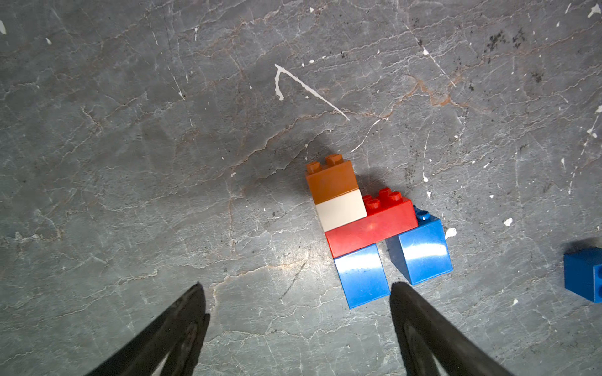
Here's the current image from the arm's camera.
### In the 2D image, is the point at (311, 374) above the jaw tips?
No.

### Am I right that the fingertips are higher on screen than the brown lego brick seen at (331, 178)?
No.

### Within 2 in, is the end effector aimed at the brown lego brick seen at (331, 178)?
Yes.

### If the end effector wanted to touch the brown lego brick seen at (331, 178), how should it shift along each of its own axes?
0.8 in right, then 1.1 in up, then 2.5 in forward.

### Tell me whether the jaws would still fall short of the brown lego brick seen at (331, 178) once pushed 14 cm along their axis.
No.

